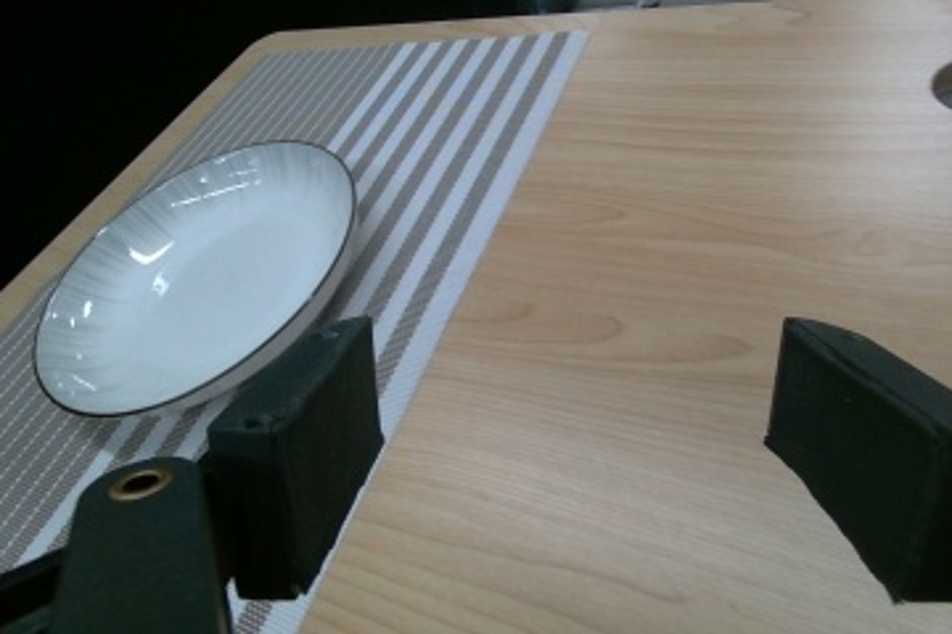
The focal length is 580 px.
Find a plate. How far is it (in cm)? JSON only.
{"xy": [199, 283], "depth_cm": 33.0}
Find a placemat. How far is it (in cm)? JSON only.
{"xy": [429, 112], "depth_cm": 37.2}
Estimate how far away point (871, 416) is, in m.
0.073
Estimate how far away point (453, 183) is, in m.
0.323
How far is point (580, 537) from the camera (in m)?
0.195
